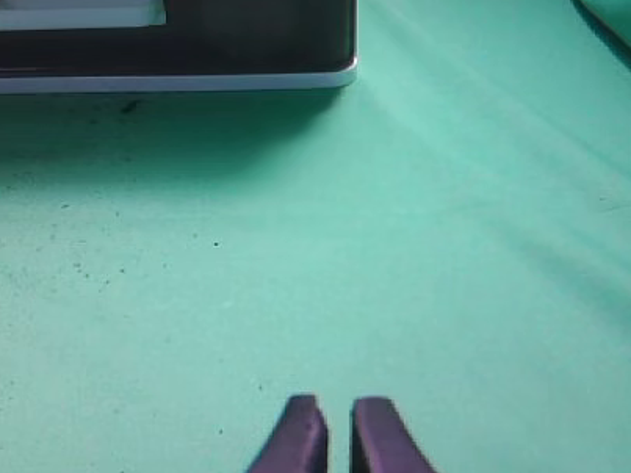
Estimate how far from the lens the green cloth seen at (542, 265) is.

About 344 mm from the camera.

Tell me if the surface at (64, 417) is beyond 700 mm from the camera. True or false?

false

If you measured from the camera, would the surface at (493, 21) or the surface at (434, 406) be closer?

It looks like the surface at (434, 406) is nearer.

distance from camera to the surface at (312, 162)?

Maybe 426 mm.

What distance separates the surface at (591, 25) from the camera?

Looks like 547 mm.

